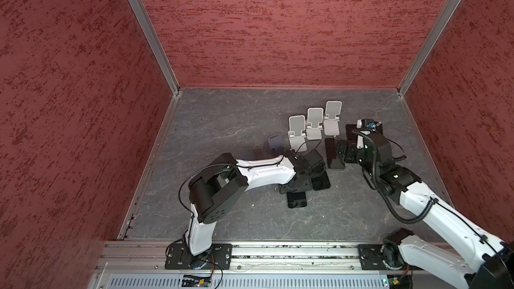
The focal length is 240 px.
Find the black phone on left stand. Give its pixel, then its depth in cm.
(329, 155), 98.0 cm
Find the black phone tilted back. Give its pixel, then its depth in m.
(325, 183), 0.904 m
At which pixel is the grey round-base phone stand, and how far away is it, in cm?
(275, 143), 95.5 cm
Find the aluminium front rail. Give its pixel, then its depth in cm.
(126, 256), 76.6 cm
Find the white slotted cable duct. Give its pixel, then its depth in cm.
(349, 282), 71.8 cm
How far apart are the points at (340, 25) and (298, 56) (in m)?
0.23
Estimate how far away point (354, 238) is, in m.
0.80
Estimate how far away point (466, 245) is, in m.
0.44
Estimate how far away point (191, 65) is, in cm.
115.7
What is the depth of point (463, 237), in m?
0.45
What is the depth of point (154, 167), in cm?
97.4
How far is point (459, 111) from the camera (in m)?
0.88
